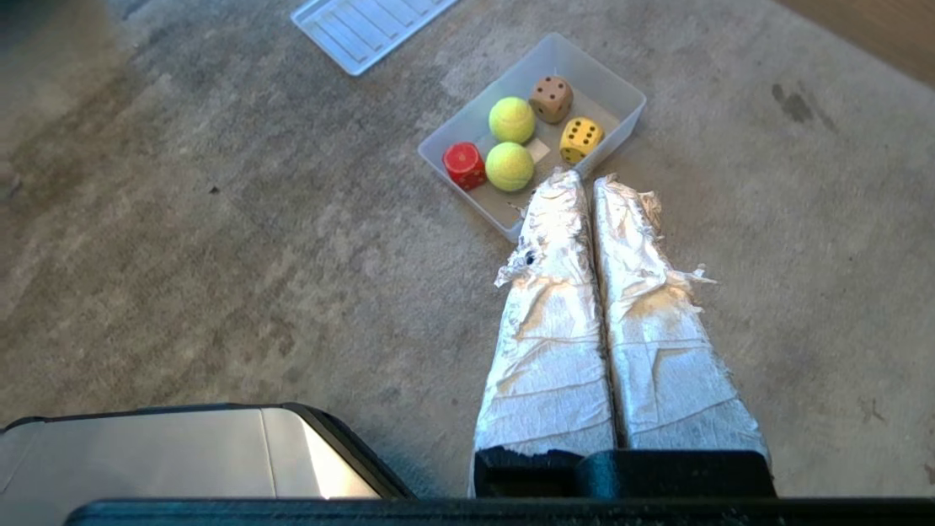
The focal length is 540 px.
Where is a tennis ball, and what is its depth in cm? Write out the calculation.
Pixel: (510, 169)
Edge pixels: (491, 149), (527, 184)
Span in the image = √((527 − 491)² + (184 − 149)²) = 50 px
Real span ≈ 6.6 cm
Distance from the camera = focal length × real span ÷ span in the image = 540 × 6.6 ÷ 50 = 71.3 cm
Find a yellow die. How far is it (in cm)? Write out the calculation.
Pixel: (582, 135)
Edge pixels: (561, 155), (594, 122)
Span in the image = √((594 − 561)² + (155 − 122)²) = 47 px
Real span ≈ 6.3 cm
Distance from the camera = focal length × real span ÷ span in the image = 540 × 6.3 ÷ 47 = 72.4 cm
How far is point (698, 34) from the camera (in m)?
0.86
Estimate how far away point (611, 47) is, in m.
0.86
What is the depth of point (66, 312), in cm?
74.3
